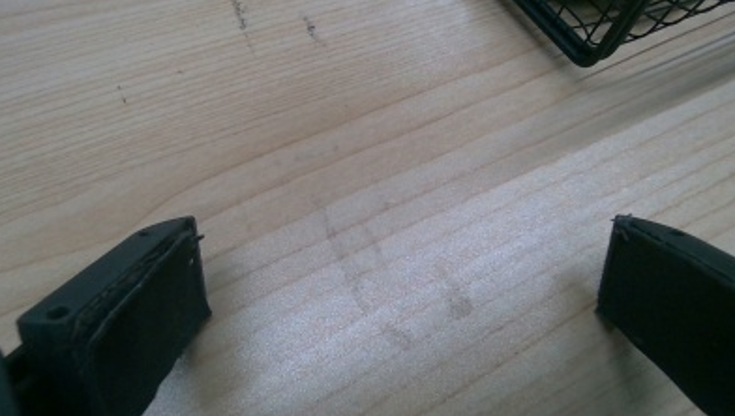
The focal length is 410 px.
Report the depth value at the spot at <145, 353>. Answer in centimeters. The spot at <145, 353> sits about 6.5 cm away.
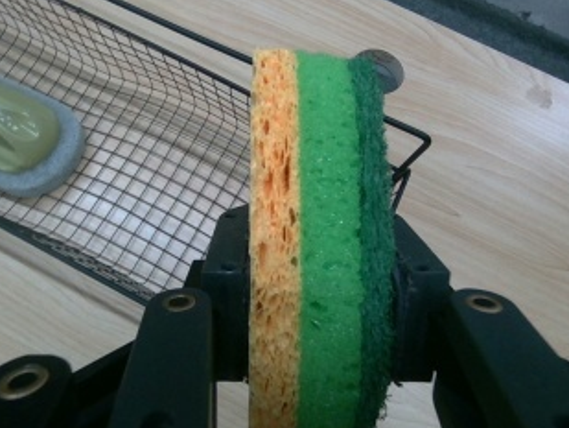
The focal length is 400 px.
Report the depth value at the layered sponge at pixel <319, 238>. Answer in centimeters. The layered sponge at pixel <319, 238> sits about 7.3 cm away.
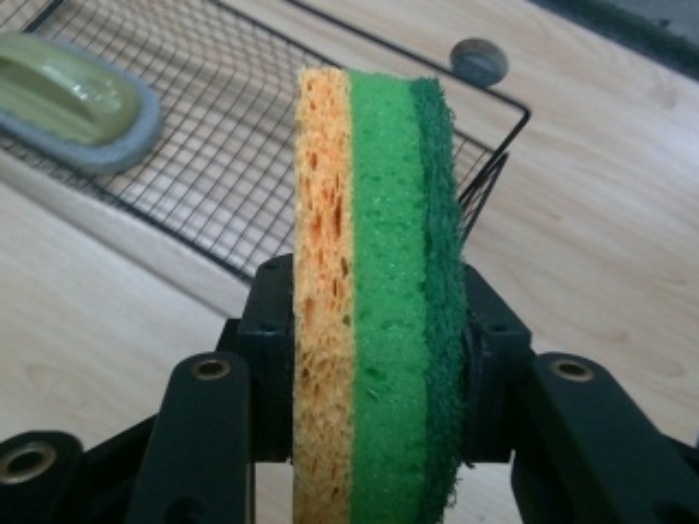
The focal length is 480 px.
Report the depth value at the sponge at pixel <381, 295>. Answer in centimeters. The sponge at pixel <381, 295> sits about 7.3 cm away.
